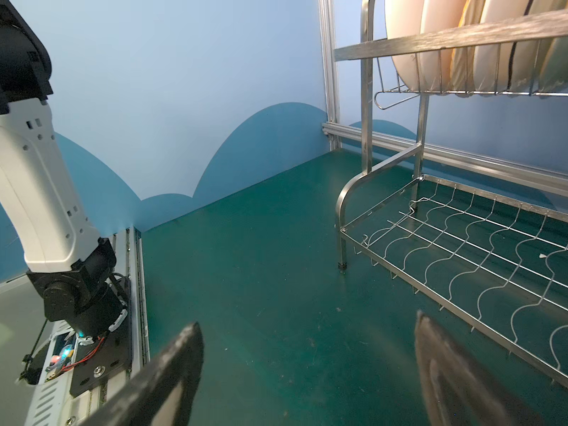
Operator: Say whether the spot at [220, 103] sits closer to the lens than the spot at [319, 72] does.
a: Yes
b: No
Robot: a: Yes
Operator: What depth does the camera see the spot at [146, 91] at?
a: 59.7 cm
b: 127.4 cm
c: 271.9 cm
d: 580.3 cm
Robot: a: 59.7 cm
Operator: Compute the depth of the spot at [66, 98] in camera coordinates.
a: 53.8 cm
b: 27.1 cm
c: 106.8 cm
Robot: a: 53.8 cm
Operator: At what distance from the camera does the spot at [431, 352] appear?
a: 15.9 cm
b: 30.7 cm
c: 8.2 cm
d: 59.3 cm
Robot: c: 8.2 cm
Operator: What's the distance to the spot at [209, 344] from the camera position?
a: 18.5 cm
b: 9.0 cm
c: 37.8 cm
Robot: c: 37.8 cm
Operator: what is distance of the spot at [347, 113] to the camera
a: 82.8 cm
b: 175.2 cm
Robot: a: 82.8 cm
